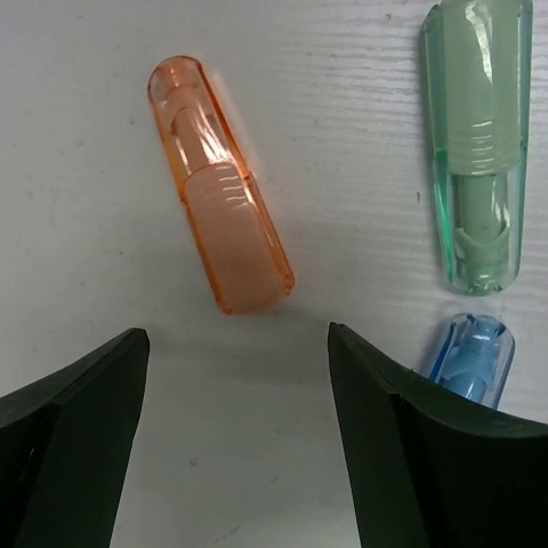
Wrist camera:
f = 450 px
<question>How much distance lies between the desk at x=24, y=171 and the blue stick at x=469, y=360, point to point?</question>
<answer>It's about 16.6cm.</answer>
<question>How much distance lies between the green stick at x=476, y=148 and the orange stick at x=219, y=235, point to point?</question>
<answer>It's about 7.8cm.</answer>
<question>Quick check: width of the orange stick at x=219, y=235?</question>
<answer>I'd estimate 2.5cm.</answer>
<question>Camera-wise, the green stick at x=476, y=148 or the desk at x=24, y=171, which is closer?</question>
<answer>Looks like the green stick.</answer>
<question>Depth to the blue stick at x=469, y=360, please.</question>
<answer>13.6cm.</answer>
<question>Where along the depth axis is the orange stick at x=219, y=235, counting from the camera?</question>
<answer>It's about 14.3cm away.</answer>
